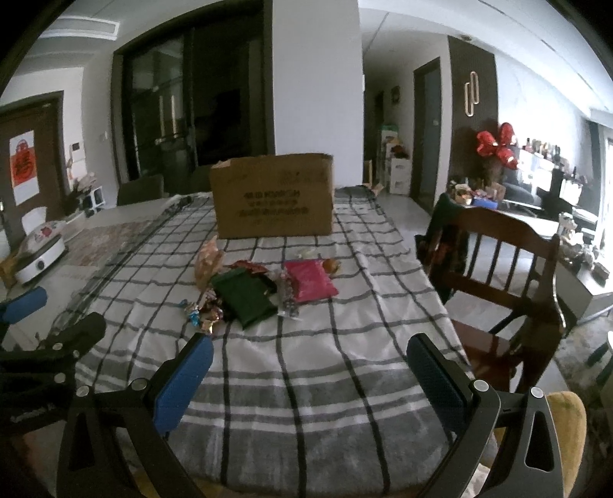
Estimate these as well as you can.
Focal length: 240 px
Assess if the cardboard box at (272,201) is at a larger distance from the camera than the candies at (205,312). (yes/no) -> yes
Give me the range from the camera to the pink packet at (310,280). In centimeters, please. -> 30.7
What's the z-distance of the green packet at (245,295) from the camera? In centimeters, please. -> 28.0
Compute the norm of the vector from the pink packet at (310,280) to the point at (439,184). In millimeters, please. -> 2718
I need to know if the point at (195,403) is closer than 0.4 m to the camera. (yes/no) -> yes
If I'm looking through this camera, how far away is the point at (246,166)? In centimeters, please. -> 38.4
